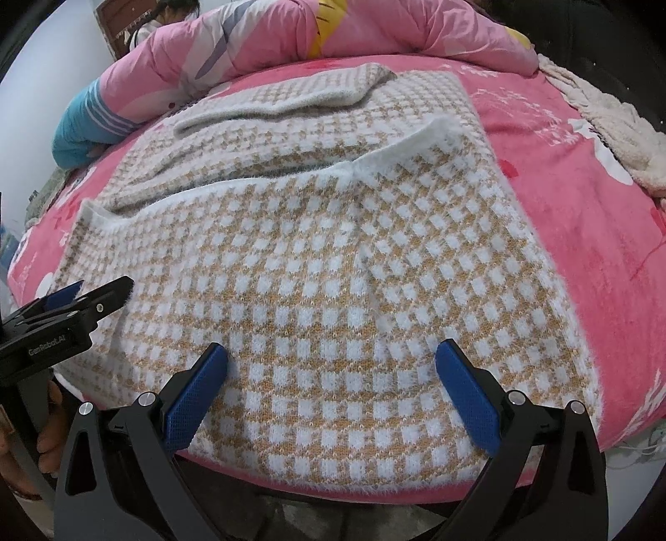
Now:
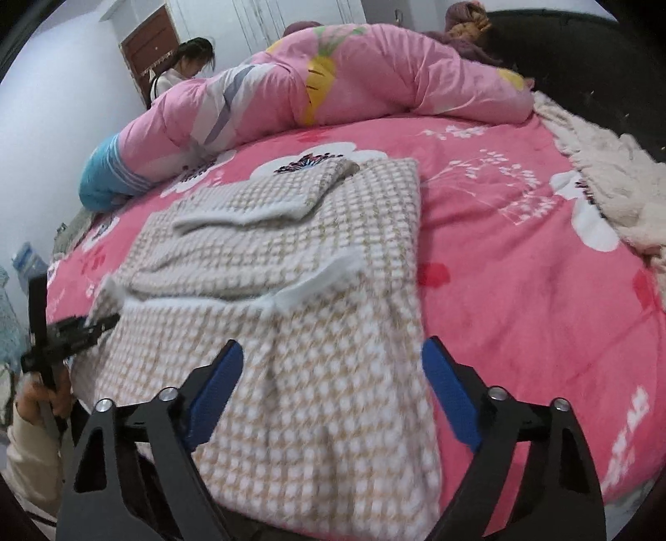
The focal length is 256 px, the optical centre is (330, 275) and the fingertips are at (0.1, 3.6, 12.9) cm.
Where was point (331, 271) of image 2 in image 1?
[433, 129]
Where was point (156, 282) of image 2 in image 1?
[155, 183]
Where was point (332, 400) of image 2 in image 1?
[463, 285]
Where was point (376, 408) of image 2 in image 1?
[527, 279]
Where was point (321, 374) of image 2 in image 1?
[438, 253]
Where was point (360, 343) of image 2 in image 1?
[480, 209]
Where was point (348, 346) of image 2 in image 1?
[463, 217]
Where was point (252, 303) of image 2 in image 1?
[320, 172]
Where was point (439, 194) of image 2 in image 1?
[483, 108]
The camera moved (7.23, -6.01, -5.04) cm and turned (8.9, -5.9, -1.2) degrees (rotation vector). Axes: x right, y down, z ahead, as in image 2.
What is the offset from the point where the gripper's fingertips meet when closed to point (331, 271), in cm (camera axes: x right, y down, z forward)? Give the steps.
Match in image 1: (433, 129)
Lens distortion: too large to triangulate
Estimated depth ≈ 18.5 cm
Right of the camera = (x - centre x) · depth / focal length = (331 - 330) · 18.5 / 256 = 0.1 cm
Down from the camera = (y - centre y) · depth / focal length = (271 - 275) · 18.5 / 256 = -0.3 cm
Offset = (right, down, depth) - fingertips = (0.1, -0.3, 18.5) - (0.1, 3.6, 12.9) = (0.0, -3.9, 5.6) cm
Between the fingers? no
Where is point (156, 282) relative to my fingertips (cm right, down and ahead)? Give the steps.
Match in image 1: (155, 183)
Lens distortion: too large to triangulate
Estimated depth ≈ 24.4 cm
Right of the camera ≈ -19.9 cm
Down from the camera ≈ 0.8 cm
Offset = (right, down, depth) - fingertips = (-19.9, 0.8, 24.4) - (0.1, 3.6, 12.9) = (-20.0, -2.8, 11.5) cm
Between the fingers? no
